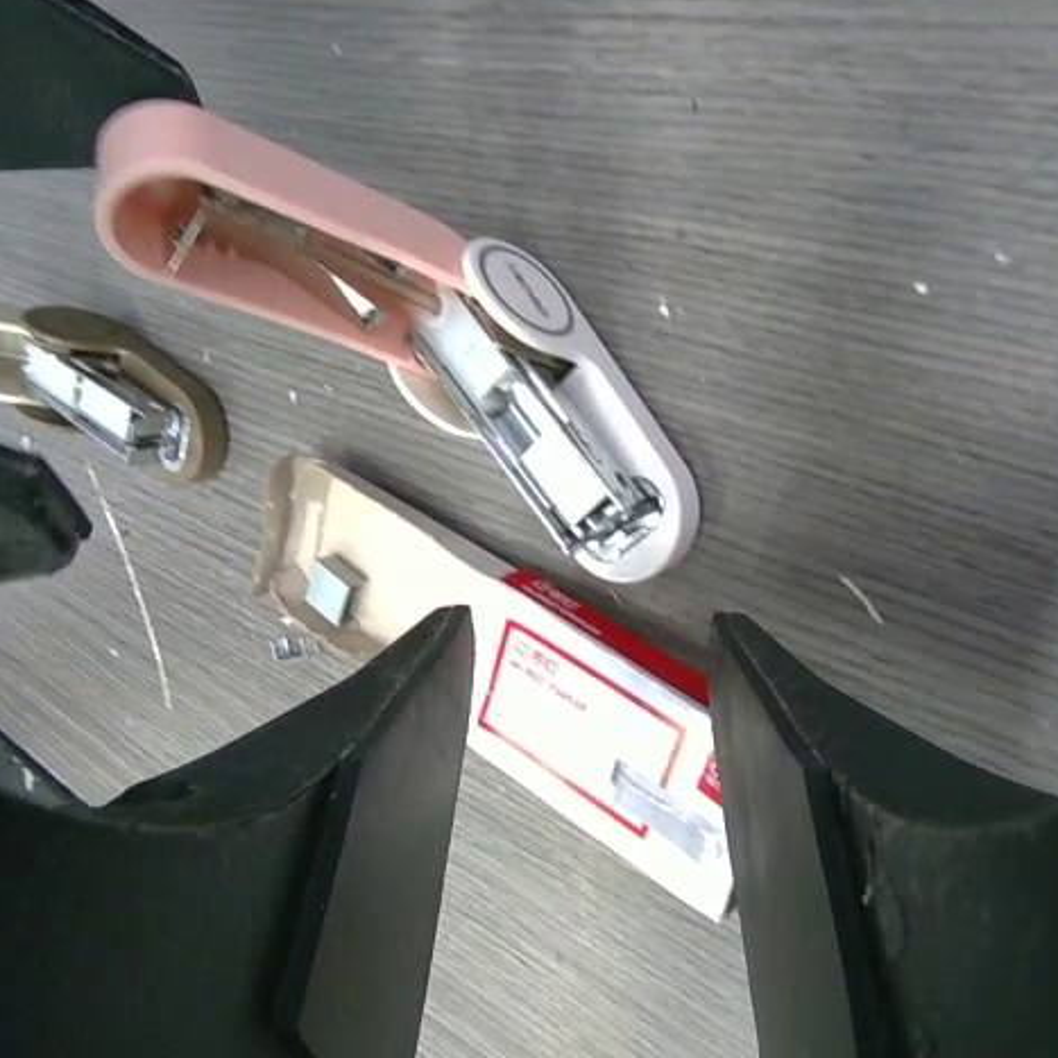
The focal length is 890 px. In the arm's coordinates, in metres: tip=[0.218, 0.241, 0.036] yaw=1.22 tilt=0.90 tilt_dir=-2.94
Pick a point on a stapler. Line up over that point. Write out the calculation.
Stapler: at (209, 209)
Going straight down, the gripper lands at: (662, 602)
Offset right in the picture ≈ -0.045 m
Offset up in the picture ≈ 0.067 m
Picture right, in the arm's axes = (cos(yaw), sin(yaw)) = (cos(1.22), sin(1.22)) = (0.344, 0.939)
Picture up, in the arm's axes = (-sin(yaw), cos(yaw)) = (-0.939, 0.344)
Move = offset right × picture right + offset up × picture up = -0.045 × (0.344, 0.939) + 0.067 × (-0.939, 0.344) = (-0.078, -0.019) m
Target = tip + move = (0.218, 0.241) + (-0.078, -0.019) = (0.140, 0.222) m
Distance to move = √((-0.078)² + (-0.019)²) = 0.080 m
Lined up to begin with (within 0.02 m)? 0.080 ≥ 0.02, so no
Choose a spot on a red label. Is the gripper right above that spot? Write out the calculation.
Red label: at (531, 583)
Going straight down, the gripper lands at: (662, 602)
Offset right in the picture ≈ -0.026 m
Offset up in the picture ≈ 0.001 m
Picture right, in the arm's axes = (cos(yaw), sin(yaw)) = (cos(1.22), sin(1.22)) = (0.344, 0.939)
Picture up, in the arm's axes = (-sin(yaw), cos(yaw)) = (-0.939, 0.344)
Move = offset right × picture right + offset up × picture up = -0.026 × (0.344, 0.939) + 0.001 × (-0.939, 0.344) = (-0.010, -0.024) m
Target = tip + move = (0.218, 0.241) + (-0.010, -0.024) = (0.208, 0.217) m
Distance to move = √((-0.010)² + (-0.024)²) = 0.026 m
Lined up (within 0.02 m)? 0.026 ≥ 0.02, so no
